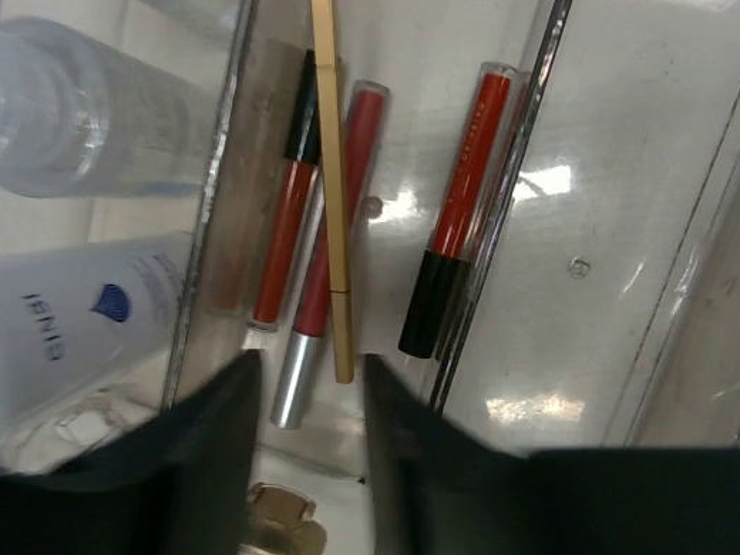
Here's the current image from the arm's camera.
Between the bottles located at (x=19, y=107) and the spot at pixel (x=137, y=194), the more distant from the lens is the spot at pixel (x=137, y=194).
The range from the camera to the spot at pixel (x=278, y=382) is 22.5 cm.
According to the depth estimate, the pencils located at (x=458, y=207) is 19.9 cm from the camera.
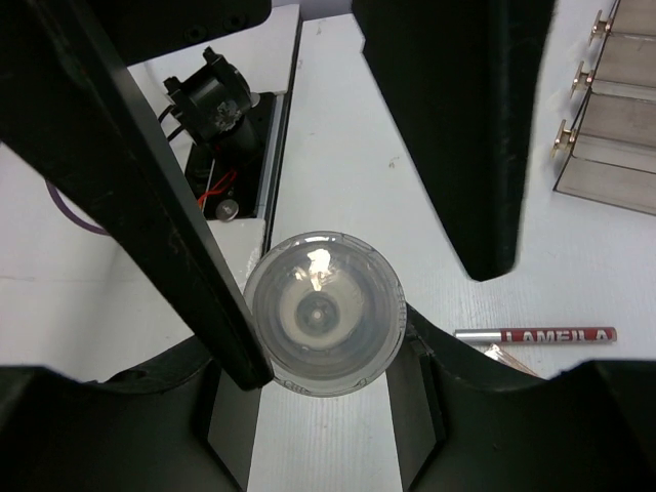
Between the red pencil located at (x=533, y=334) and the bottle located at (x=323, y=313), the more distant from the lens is the red pencil.
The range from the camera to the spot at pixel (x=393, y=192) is 45.8 cm.
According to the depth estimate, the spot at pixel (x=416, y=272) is 41.2 cm from the camera.
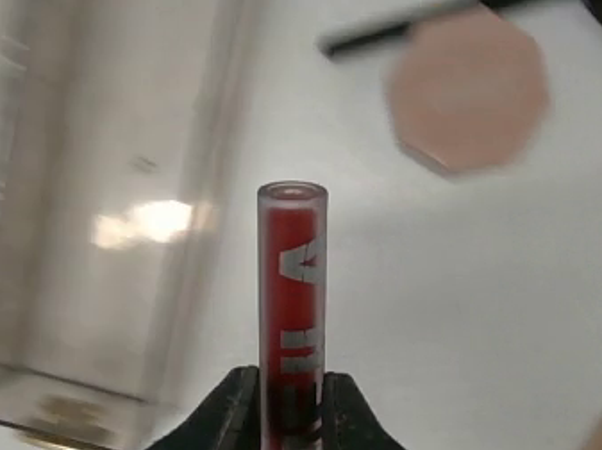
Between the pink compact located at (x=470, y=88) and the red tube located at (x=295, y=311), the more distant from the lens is the pink compact.
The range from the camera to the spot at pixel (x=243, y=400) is 11.9 cm.
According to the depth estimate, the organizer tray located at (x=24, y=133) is 31.4 cm from the camera.
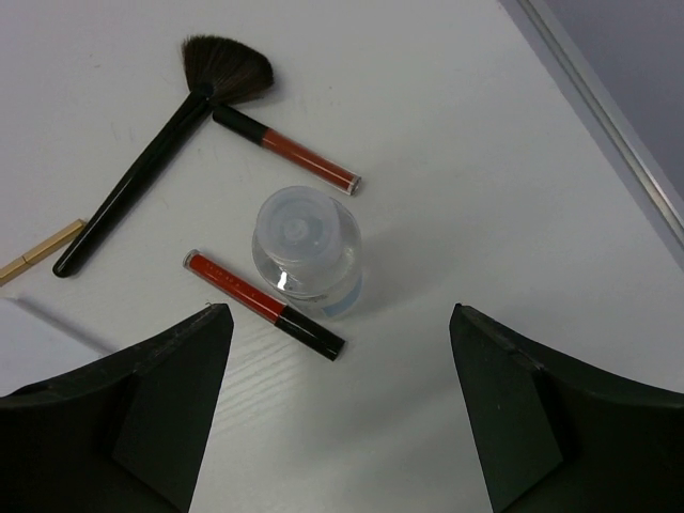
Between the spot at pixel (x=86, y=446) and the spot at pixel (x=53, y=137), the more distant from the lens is the spot at pixel (x=53, y=137).
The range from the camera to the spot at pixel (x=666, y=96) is 26.6 cm.
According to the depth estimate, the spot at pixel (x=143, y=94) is 28.4 cm from the camera.
